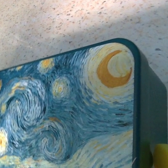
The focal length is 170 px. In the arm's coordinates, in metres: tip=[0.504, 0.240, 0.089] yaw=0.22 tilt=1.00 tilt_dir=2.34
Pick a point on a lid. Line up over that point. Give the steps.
Lid: at (66, 115)
Spot straight below the gripper: (69, 153)
Error right in the image ~ -0.001 m
Error up in the image ~ 0.022 m
Image right, in the arm's axes = (cos(yaw), sin(yaw)) = (cos(0.22), sin(0.22)) = (0.976, 0.218)
Image up, in the arm's axes = (-sin(yaw), cos(yaw)) = (-0.218, 0.976)
Move = error right * image right + error up * image up = -0.001 * (0.976, 0.218) + 0.022 * (-0.218, 0.976) = (-0.006, 0.021) m
Goal = tip + move = (0.504, 0.240) + (-0.006, 0.021) = (0.498, 0.261) m
Distance to move = sqrt((-0.006)**2 + 0.021**2) = 0.022 m
Lined up before the move (within 0.02 m)? 0.022 >= 0.02, so no
